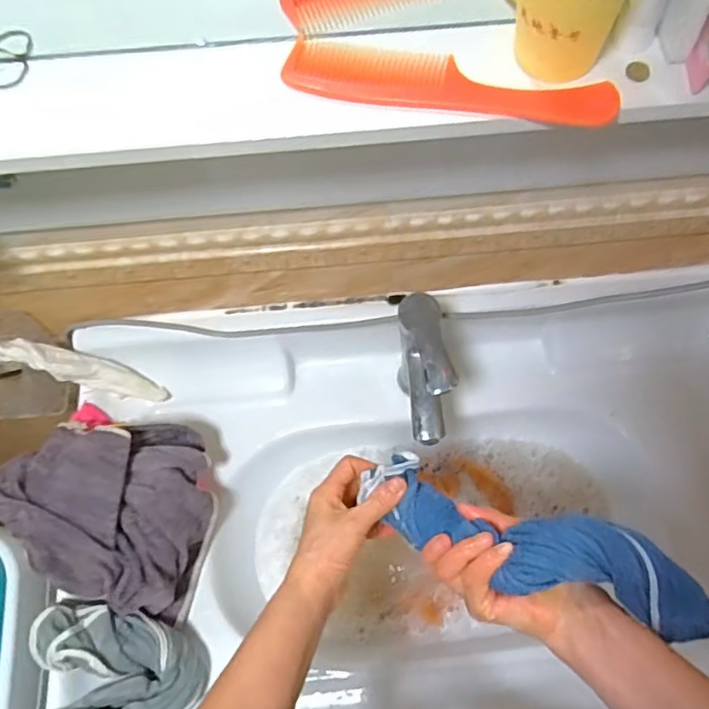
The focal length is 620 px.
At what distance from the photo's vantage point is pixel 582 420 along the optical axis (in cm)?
76.8

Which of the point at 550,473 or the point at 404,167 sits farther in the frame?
the point at 550,473

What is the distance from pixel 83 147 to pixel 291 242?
0.697ft

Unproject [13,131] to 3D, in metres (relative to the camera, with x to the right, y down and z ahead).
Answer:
(-0.231, -0.150, 0.462)

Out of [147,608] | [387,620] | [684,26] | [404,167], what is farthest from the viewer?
[387,620]

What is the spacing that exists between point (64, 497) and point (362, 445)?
1.136ft

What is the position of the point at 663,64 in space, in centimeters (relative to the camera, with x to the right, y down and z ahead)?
(20.4, -18.8, 40.4)

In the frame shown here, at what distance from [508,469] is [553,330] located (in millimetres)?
187

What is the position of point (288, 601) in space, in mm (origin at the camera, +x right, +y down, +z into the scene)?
(-45, 178, 433)

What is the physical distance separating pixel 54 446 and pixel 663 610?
583 millimetres

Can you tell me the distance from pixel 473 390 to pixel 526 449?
105 mm

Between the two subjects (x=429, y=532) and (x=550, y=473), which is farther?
(x=550, y=473)

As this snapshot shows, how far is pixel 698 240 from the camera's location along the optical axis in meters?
0.67

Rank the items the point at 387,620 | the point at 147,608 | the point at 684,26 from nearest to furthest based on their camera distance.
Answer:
the point at 684,26, the point at 147,608, the point at 387,620

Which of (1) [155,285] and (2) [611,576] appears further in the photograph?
(1) [155,285]

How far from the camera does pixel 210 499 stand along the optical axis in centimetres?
69.3

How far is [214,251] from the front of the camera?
2.128ft

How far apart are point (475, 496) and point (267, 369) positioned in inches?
12.09

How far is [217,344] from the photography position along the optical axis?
0.78 meters

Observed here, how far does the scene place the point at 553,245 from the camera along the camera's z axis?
659 millimetres

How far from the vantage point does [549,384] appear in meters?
0.78

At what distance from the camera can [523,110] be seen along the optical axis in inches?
16.00

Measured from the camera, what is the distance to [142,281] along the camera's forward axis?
0.69 m
